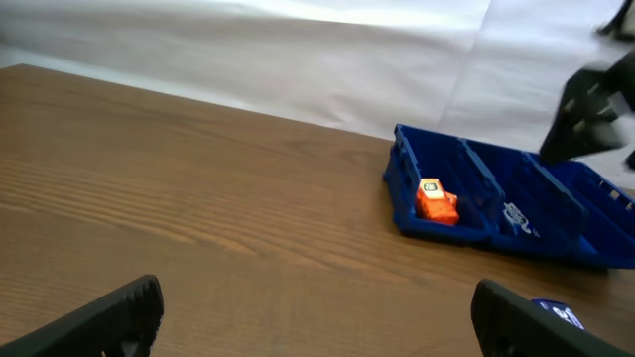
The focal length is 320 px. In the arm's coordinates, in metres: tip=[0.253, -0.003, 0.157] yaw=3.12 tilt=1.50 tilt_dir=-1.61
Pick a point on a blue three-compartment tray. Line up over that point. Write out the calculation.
Blue three-compartment tray: at (573, 208)
Going straight down, the gripper lands: below the picture
Offset right in the picture ~ 0.310 m
Offset up in the picture ~ 0.252 m
Picture right, in the arm's axes = (cos(yaw), sin(yaw)) = (cos(3.12), sin(3.12)) = (-1.000, 0.022)
Picture up, in the arm's axes = (-sin(yaw), cos(yaw)) = (-0.022, -1.000)
Move = offset right * picture right + offset up * picture up = 0.310 * (-1.000, 0.022) + 0.252 * (-0.022, -1.000) = (-0.316, -0.245) m
Target = tip + move = (0.253, -0.003) + (-0.316, -0.245) = (-0.063, -0.248) m
Length of the move = sqrt((-0.316)**2 + (-0.245)**2) = 0.400 m
Lined up already (within 0.02 m)? 0.400 >= 0.02, so no
